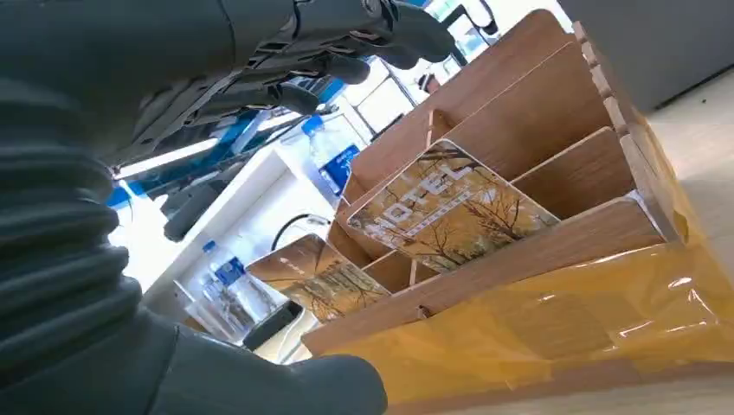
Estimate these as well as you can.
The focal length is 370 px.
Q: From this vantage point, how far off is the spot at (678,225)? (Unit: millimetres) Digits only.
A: 110
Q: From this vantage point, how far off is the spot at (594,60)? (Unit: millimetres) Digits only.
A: 165
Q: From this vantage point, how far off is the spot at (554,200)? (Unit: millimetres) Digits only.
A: 154
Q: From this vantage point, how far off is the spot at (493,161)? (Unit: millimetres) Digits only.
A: 227
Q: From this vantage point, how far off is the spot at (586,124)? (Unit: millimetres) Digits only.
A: 204
